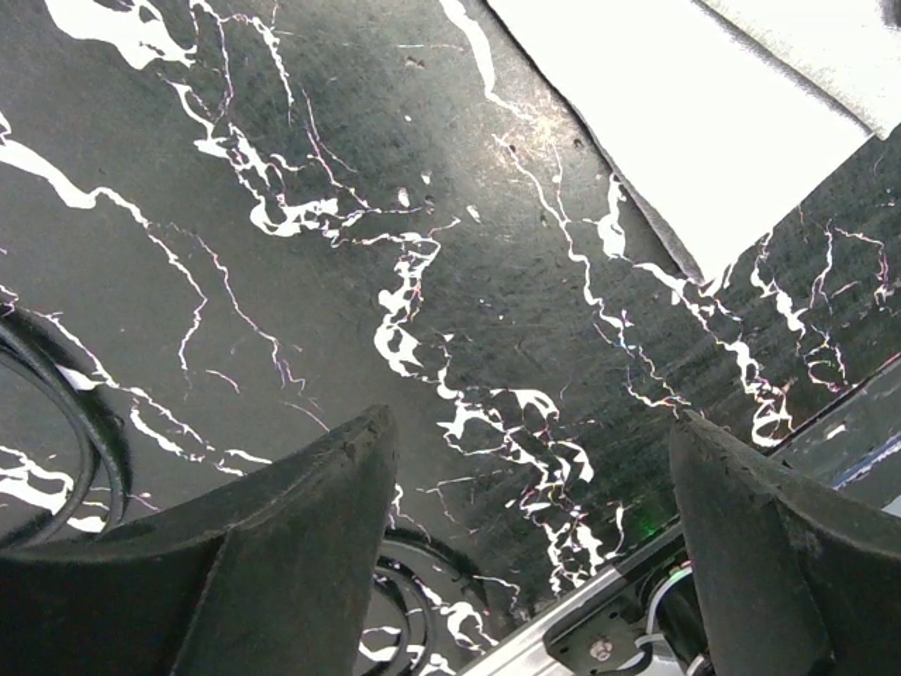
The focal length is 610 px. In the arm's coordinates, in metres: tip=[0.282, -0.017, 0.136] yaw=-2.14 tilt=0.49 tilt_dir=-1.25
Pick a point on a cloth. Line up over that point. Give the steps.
Cloth: at (877, 64)
Going straight down, the gripper lands at: (442, 250)
Gap right in the image ≈ 0.194 m
Gap up in the image ≈ 0.067 m
Image right, in the arm's axes = (cos(yaw), sin(yaw)) = (cos(-2.14), sin(-2.14)) = (-0.539, -0.842)
Image up, in the arm's axes = (-sin(yaw), cos(yaw)) = (0.842, -0.539)
Move = gap right × image right + gap up × image up = 0.194 × (-0.539, -0.842) + 0.067 × (0.842, -0.539) = (-0.048, -0.199) m
New position = tip + move = (0.282, -0.017) + (-0.048, -0.199) = (0.234, -0.216) m
Distance to move = √((-0.048)² + (-0.199)²) = 0.205 m
Already lined up (within 0.02 m)? 0.205 ≥ 0.02, so no
